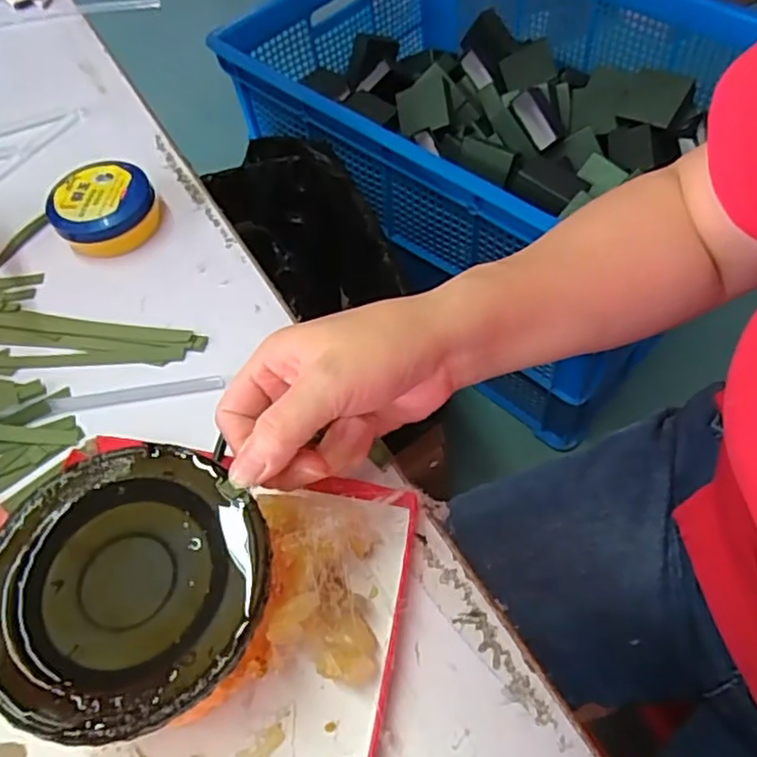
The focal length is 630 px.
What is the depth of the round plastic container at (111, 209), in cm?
45.9
